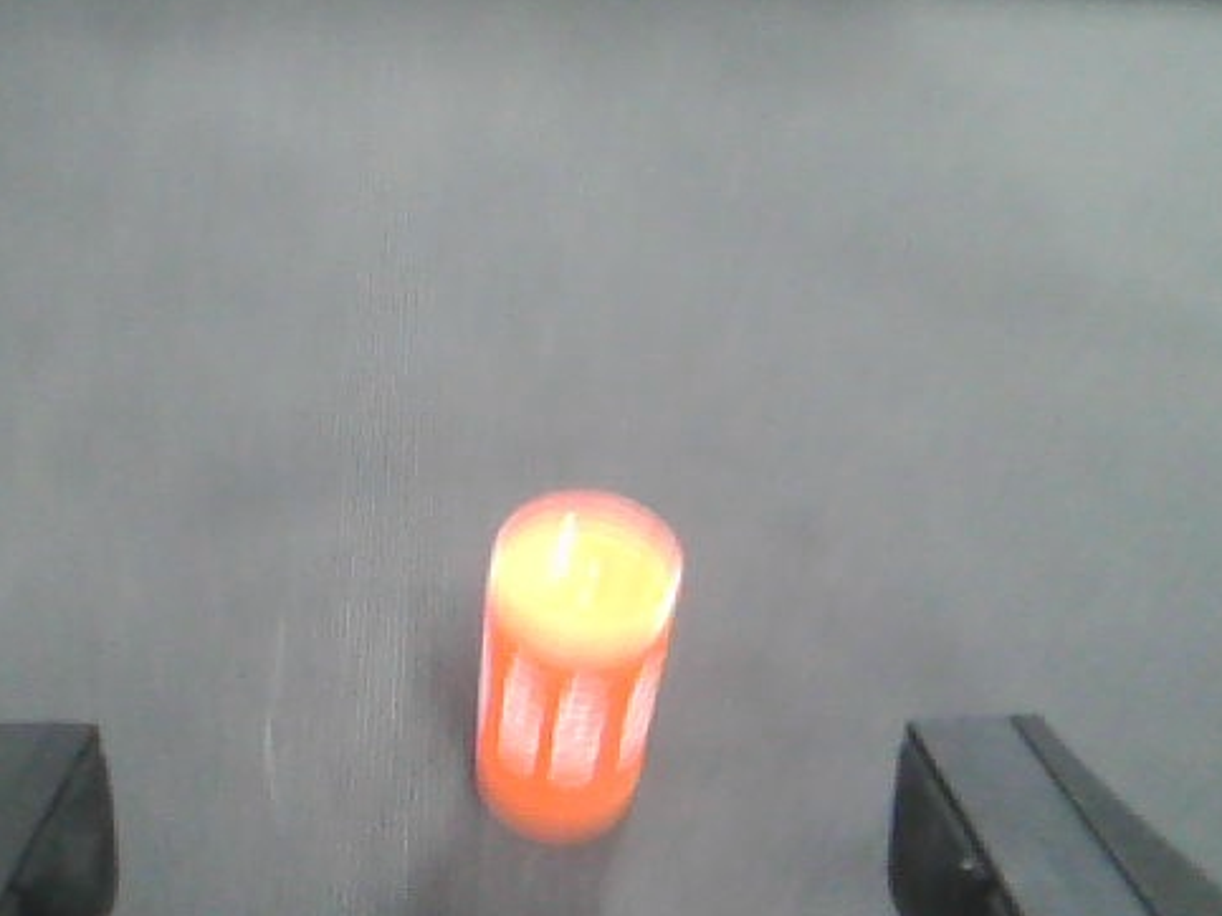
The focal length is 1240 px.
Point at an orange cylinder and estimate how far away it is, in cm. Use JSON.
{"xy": [573, 664], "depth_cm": 27.2}
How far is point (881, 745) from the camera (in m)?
0.35
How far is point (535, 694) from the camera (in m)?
0.28
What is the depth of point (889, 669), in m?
0.37
